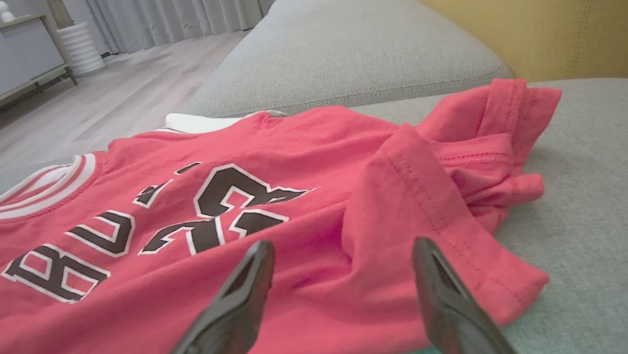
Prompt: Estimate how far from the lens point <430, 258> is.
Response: 95 millimeters.

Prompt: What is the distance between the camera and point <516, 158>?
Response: 208 millimeters.

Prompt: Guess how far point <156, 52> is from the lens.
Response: 3306 millimeters.

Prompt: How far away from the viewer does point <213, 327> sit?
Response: 72 millimeters.

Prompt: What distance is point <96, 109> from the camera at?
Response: 2042 millimeters.

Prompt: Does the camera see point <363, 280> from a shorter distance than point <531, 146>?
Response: Yep.

